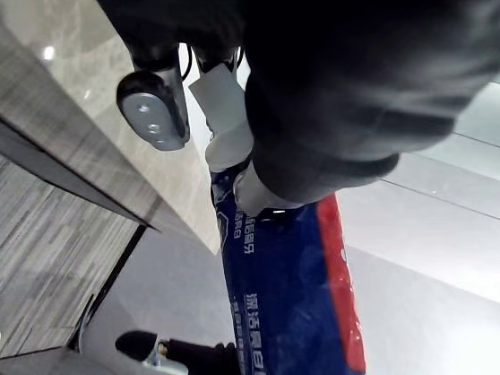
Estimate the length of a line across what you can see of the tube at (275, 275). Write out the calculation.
True size ≈ 4.1 cm
Edges: (226, 283), (347, 264)
Size in pixels = sqrt((347 - 226)^2 + (283 - 264)^2) = 122 px
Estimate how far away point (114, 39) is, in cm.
14.3
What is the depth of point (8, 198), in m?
0.895
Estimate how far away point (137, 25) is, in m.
0.073
